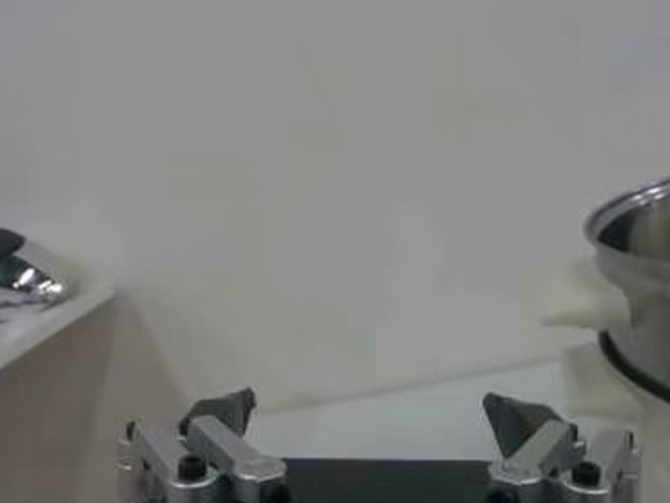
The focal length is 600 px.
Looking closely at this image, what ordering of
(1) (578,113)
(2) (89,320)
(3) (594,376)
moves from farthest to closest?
(2) (89,320), (1) (578,113), (3) (594,376)

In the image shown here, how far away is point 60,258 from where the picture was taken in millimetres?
732

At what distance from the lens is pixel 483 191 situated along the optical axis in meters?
0.67

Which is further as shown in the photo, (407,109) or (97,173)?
(97,173)

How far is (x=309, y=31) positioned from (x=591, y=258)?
42.7 cm

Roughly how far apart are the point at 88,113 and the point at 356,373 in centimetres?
44.1

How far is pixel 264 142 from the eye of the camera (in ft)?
2.24

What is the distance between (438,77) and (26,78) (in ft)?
1.56

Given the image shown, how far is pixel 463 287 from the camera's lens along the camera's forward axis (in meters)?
0.69

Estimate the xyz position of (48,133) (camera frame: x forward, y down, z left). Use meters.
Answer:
(0.710, -0.139, 0.338)

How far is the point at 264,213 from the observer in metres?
0.70

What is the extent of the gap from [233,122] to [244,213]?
10.4 centimetres

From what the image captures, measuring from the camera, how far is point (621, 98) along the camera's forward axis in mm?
627

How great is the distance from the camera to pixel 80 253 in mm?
737

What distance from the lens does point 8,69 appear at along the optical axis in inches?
27.57

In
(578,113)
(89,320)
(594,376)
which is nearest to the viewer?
(594,376)

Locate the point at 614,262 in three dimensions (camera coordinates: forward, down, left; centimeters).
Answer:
(30.1, 0.6, -14.3)

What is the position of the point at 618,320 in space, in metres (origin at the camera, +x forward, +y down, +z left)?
(0.308, 0.036, -0.148)

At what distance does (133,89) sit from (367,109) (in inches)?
10.61

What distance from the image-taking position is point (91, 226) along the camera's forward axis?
72.8cm

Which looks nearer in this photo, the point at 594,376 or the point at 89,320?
the point at 594,376

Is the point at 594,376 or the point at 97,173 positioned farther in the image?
the point at 97,173

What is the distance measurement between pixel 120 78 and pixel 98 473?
20.27 inches
